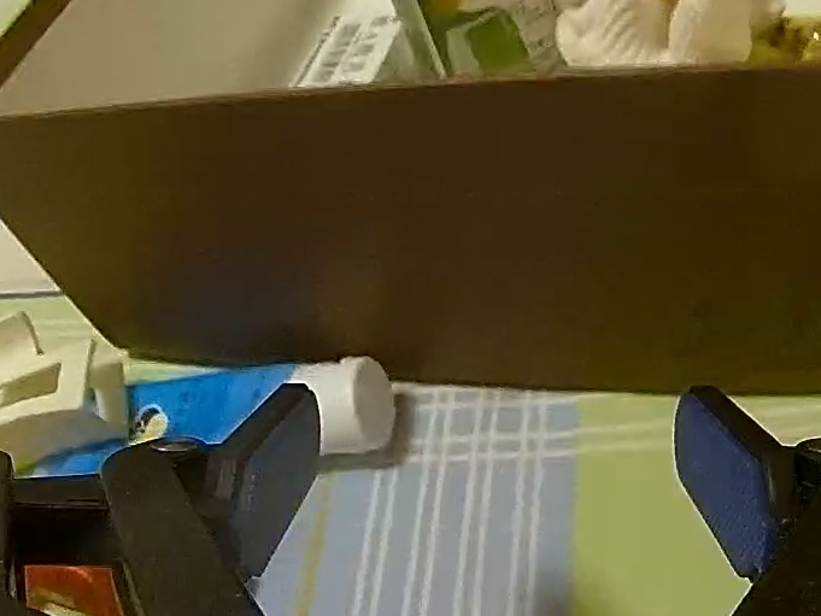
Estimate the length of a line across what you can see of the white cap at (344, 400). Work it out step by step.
Real size ≈ 2.6 cm
Edge pixels: (338, 362), (353, 452)
Size in pixels = sqrt((353 - 338)^2 + (452 - 362)^2) = 91 px
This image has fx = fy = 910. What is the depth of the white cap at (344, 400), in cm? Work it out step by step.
Distance = focal length * real size / size in pixels = 910 * 2.6 / 91 = 26.0 cm
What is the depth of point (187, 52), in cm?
35.8
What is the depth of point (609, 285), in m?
0.22
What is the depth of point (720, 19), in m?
0.27
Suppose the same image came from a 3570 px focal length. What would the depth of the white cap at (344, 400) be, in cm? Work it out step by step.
Distance = focal length * real size / size in pixels = 3570 * 2.6 / 91 = 102.0 cm
